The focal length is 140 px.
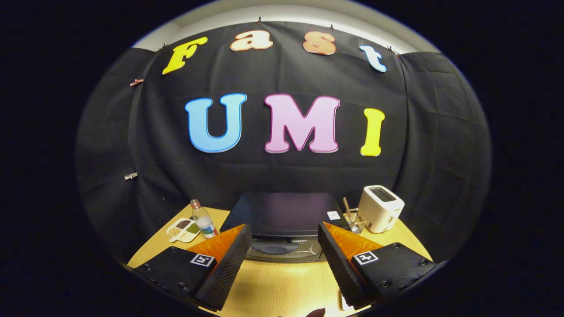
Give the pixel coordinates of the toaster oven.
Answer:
(282,215)

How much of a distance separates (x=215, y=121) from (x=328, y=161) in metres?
0.61

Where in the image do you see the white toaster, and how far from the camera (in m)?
(380, 213), 0.438 m

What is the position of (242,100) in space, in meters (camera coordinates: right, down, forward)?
(-0.203, -0.342, 0.592)

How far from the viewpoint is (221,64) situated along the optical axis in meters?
0.50

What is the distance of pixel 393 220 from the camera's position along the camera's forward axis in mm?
420

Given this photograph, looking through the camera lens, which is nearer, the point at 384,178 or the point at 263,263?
the point at 263,263

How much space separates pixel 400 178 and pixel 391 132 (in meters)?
0.37

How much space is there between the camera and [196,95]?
0.55m

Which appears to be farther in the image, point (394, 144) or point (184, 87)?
point (394, 144)

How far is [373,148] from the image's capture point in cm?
70.1

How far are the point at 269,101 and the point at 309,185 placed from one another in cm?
52.0

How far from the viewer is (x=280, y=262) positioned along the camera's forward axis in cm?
37.5

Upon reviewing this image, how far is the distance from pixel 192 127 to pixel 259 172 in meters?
0.45

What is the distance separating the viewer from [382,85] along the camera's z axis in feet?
1.90

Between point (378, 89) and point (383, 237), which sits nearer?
point (383, 237)

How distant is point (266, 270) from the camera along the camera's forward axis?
33.9cm

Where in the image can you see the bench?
(282, 286)

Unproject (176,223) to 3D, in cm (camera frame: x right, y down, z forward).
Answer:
(-55.6, 34.5, 51.6)

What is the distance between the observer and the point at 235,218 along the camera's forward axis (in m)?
0.36
